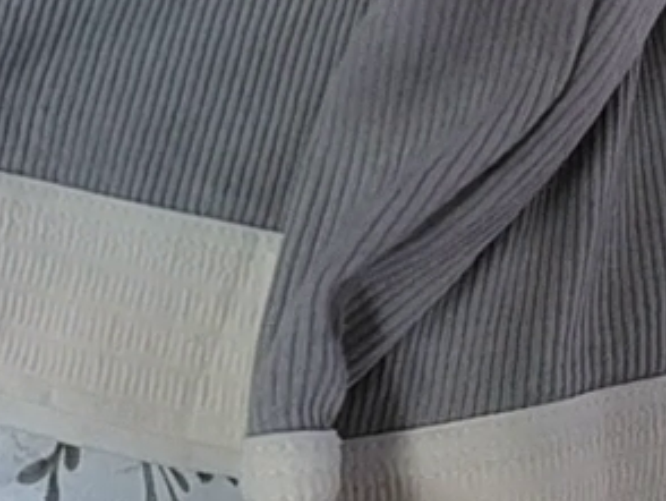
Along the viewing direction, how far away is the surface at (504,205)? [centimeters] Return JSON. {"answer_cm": 11.8}
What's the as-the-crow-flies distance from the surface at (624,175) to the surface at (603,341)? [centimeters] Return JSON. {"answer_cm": 2.9}
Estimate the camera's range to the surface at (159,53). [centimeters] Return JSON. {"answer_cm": 11.7}
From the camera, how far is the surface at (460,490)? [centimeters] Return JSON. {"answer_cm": 11.5}
